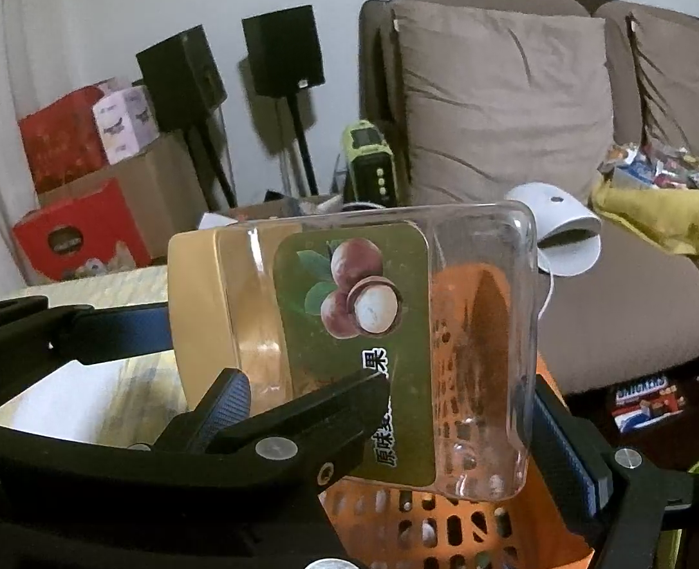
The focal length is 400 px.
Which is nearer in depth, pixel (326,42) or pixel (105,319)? pixel (105,319)
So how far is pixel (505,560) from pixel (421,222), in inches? 8.9
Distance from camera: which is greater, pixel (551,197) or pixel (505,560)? pixel (551,197)
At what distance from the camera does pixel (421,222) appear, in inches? 3.8
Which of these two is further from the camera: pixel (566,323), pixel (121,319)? pixel (566,323)
